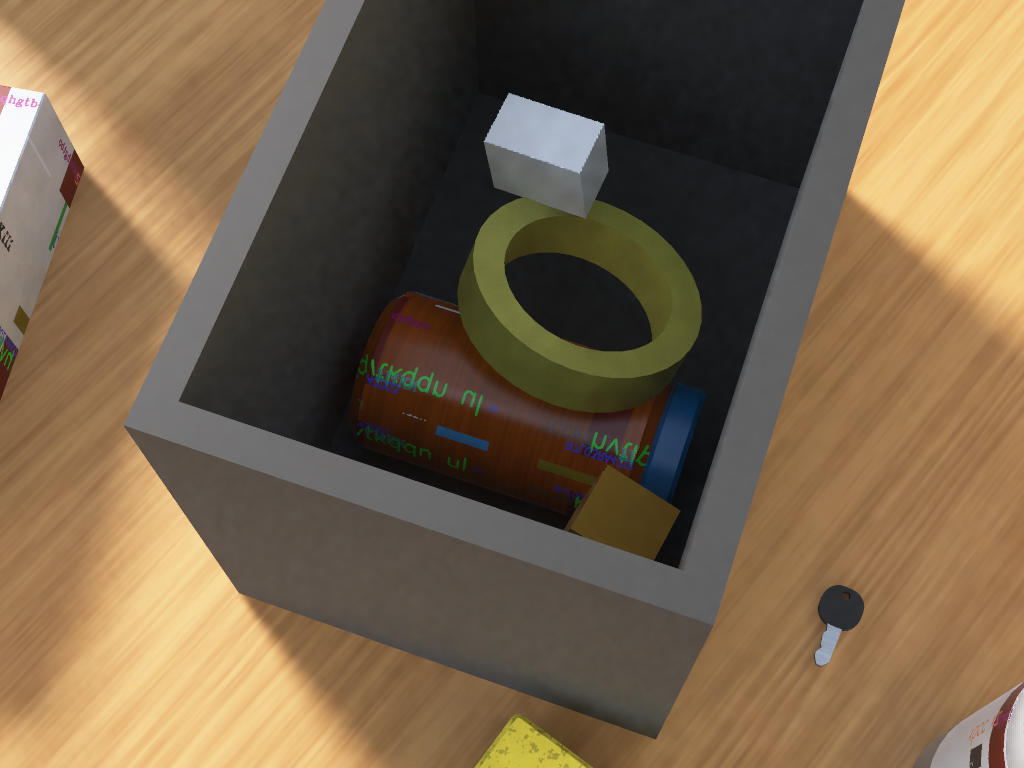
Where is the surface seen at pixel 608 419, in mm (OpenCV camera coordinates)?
(41, 15, 650)

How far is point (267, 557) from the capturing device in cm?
60.9

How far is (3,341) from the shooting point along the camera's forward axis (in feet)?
2.389

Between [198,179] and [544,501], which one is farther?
[198,179]

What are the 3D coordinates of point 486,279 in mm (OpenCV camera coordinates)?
(-11, -43, 635)

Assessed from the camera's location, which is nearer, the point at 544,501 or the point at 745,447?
the point at 745,447

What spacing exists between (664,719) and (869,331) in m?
0.232

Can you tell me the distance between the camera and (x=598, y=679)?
60.3 centimetres

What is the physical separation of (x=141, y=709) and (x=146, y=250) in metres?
0.230

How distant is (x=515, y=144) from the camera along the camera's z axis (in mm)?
640

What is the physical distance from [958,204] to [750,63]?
0.500 ft

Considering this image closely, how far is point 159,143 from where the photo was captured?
2.597 feet

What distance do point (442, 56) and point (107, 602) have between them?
293 mm

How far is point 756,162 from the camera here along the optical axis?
76.8 cm

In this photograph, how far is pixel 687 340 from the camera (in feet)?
2.128

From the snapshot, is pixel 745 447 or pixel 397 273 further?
pixel 397 273

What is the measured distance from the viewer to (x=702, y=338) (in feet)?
2.445
